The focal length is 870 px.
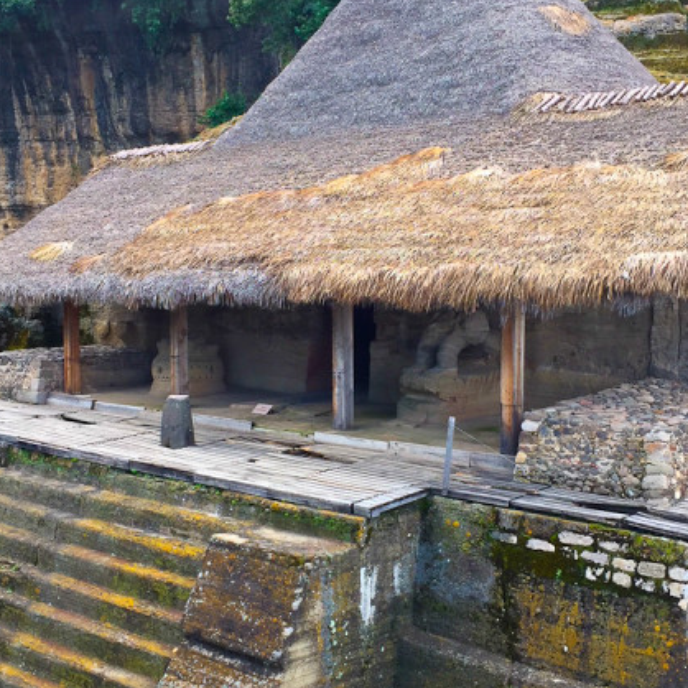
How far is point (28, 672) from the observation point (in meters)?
6.54

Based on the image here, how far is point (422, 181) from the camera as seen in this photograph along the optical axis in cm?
808

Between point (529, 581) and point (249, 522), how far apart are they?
2078mm

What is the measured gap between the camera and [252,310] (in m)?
10.8

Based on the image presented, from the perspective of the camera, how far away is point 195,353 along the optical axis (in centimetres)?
1073

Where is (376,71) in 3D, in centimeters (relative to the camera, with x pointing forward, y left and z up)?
(1043, -38, 322)

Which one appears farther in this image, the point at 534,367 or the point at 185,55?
the point at 185,55

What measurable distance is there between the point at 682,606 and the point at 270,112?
8135 mm

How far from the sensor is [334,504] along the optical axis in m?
6.01

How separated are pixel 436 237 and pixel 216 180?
13.5 ft

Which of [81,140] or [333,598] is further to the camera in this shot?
[81,140]

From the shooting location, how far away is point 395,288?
6.89 meters

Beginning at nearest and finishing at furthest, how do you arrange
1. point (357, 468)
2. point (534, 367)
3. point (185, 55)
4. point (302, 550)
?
1. point (302, 550)
2. point (357, 468)
3. point (534, 367)
4. point (185, 55)

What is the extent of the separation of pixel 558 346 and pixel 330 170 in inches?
119

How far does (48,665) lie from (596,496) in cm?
419

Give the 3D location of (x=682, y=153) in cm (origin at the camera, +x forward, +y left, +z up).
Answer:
(681, -263, 148)

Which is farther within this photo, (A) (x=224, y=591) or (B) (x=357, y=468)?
(B) (x=357, y=468)

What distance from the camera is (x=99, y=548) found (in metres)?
7.02

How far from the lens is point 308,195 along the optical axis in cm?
876

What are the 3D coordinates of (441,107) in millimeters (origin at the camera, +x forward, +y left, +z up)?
(9490, -1060, 2549)

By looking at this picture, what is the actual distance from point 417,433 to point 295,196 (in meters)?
2.70

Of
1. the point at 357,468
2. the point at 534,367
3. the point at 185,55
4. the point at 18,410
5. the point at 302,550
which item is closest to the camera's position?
the point at 302,550

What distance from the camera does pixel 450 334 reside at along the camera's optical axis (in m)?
8.65
